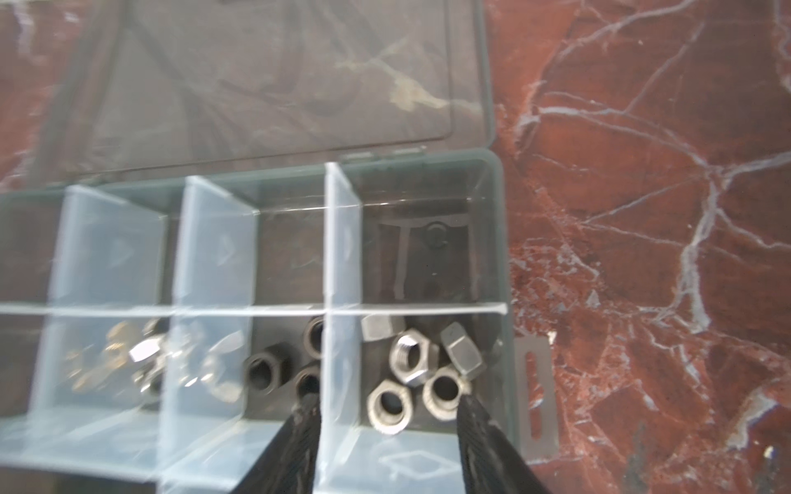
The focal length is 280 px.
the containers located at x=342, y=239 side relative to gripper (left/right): left
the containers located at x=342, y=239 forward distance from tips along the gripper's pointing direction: 6.0 cm
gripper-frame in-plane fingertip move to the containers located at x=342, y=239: left 1.9 cm and up 3.1 cm
